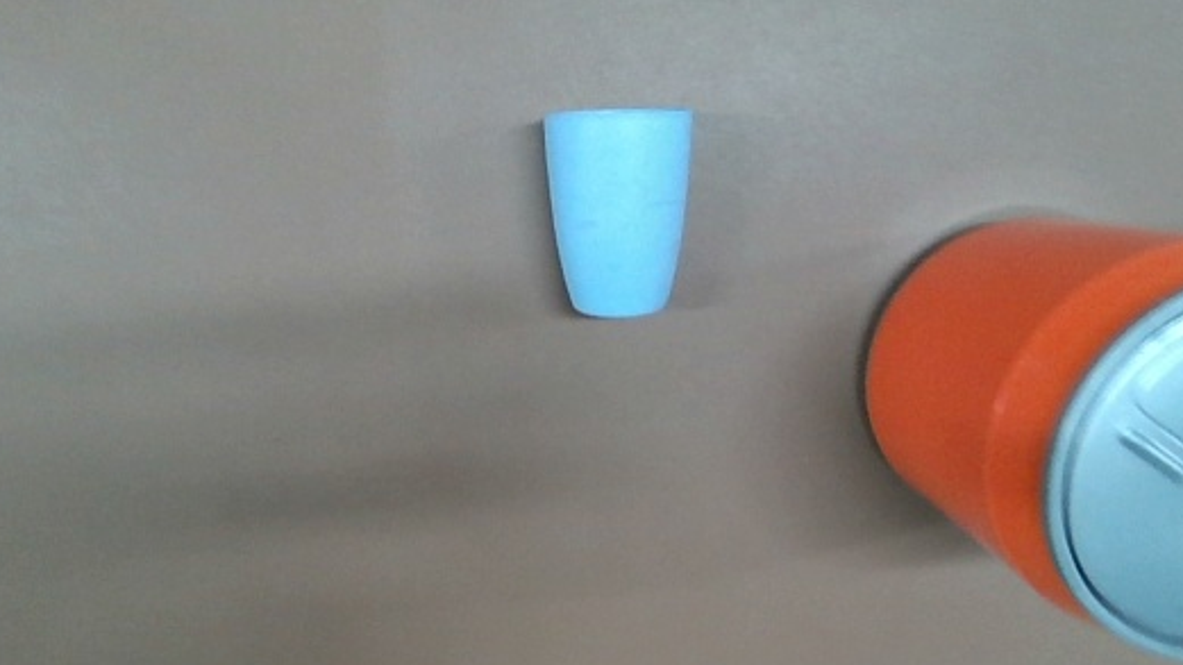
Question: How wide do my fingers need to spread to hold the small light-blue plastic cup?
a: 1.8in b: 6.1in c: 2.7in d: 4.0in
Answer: c: 2.7in

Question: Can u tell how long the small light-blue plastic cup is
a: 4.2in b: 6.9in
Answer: a: 4.2in

